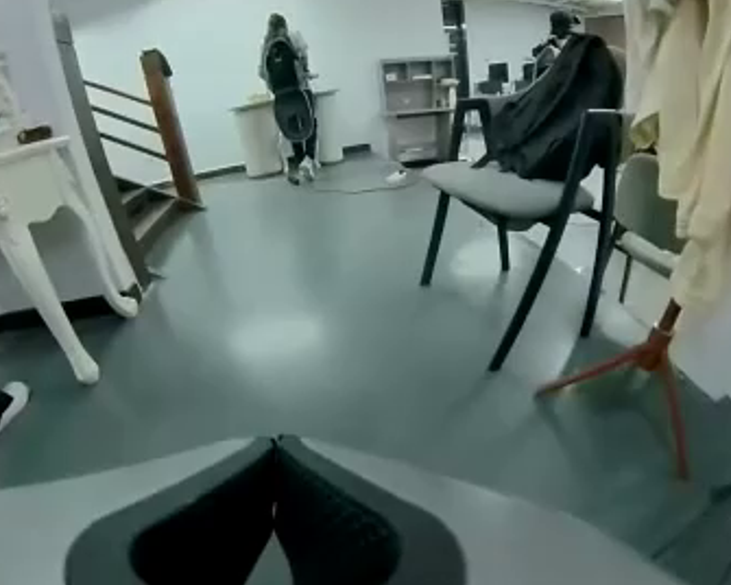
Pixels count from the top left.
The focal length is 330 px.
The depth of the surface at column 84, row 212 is 88 centimetres.
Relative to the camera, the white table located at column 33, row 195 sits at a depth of 63 centimetres.
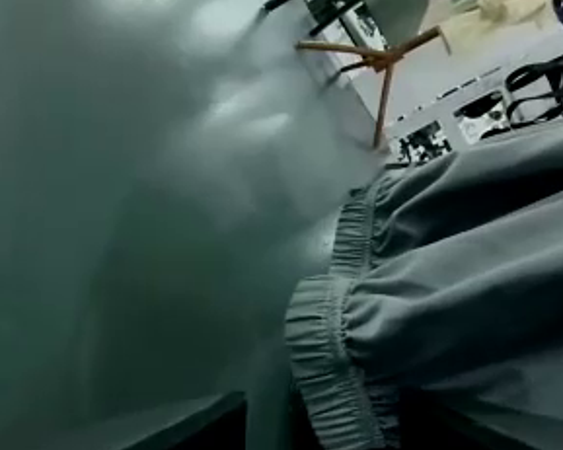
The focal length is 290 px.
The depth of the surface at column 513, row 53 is 82 centimetres.
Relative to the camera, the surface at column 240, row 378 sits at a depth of 24 centimetres.
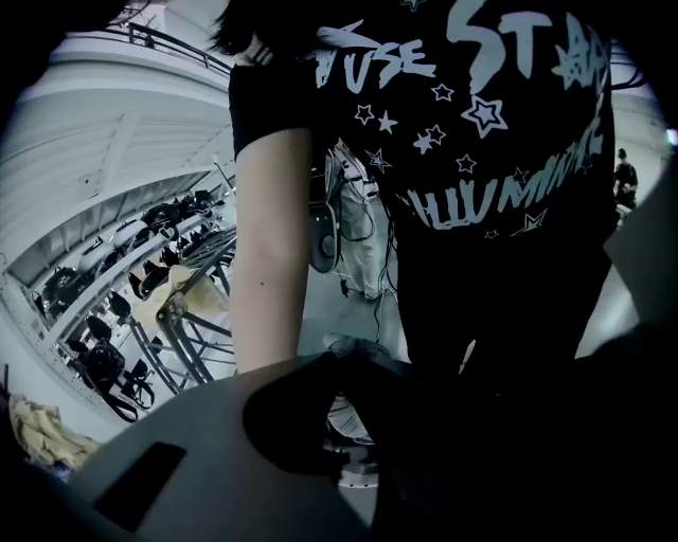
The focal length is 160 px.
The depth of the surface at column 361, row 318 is 123 centimetres.
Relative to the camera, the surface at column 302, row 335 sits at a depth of 127 centimetres.
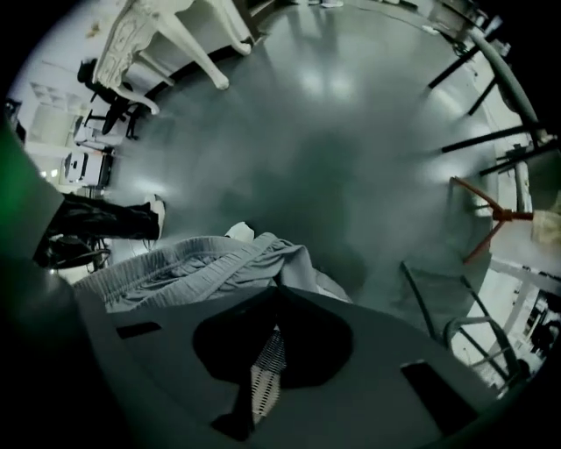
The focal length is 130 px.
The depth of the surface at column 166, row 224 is 75 centimetres.
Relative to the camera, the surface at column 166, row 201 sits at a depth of 73 centimetres.
